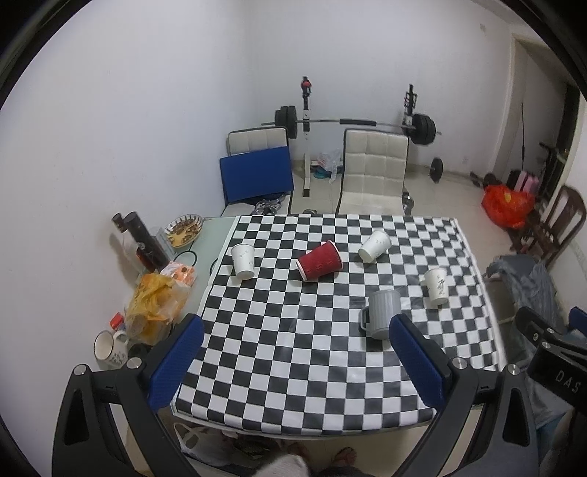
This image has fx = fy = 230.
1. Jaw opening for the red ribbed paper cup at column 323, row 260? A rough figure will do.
7 centimeters.
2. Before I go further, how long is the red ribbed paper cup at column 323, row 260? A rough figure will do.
12 centimeters.
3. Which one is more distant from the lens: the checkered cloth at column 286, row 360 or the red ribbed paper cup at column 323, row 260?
The red ribbed paper cup.
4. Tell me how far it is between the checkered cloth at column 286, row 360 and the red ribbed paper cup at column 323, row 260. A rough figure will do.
27 centimeters.
